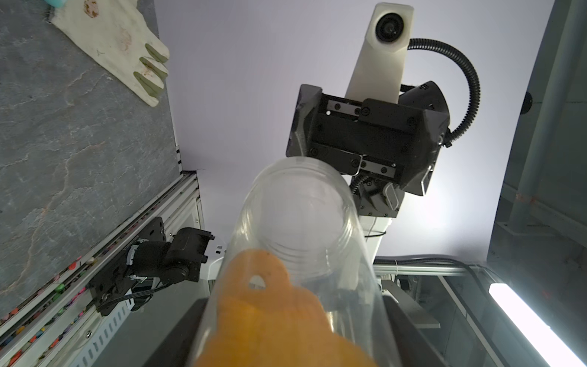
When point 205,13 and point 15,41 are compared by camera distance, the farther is point 205,13.
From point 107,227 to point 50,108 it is 19.0 cm.
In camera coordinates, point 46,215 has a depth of 31.1 cm.
